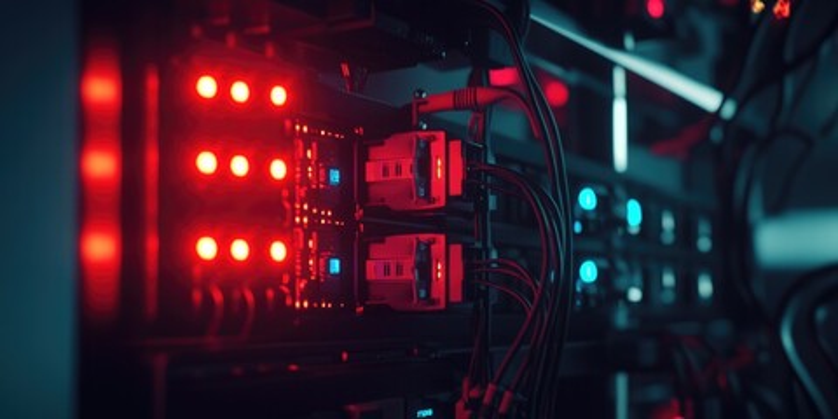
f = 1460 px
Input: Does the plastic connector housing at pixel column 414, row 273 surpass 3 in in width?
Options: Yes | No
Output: No
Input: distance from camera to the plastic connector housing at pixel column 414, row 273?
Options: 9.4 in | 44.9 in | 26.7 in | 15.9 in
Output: 26.7 in
